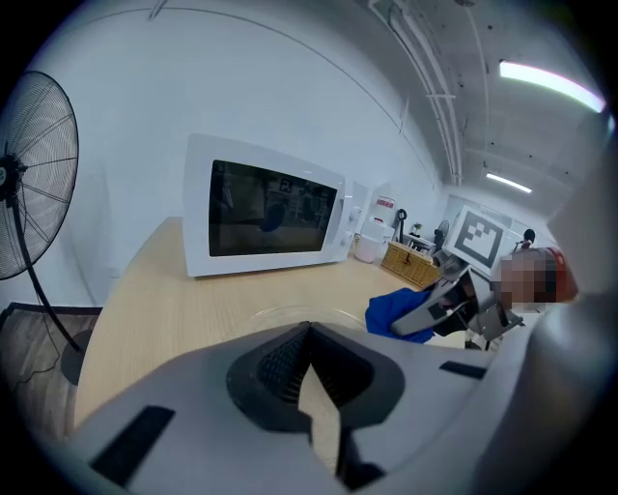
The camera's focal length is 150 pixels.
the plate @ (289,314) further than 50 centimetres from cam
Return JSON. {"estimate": false}
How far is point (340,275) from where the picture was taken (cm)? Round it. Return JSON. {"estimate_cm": 41}
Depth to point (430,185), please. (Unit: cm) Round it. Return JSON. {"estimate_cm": 267}
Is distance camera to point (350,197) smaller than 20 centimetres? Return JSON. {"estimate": false}
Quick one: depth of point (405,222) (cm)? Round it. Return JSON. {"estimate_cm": 253}
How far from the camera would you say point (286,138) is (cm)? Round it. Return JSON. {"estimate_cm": 85}
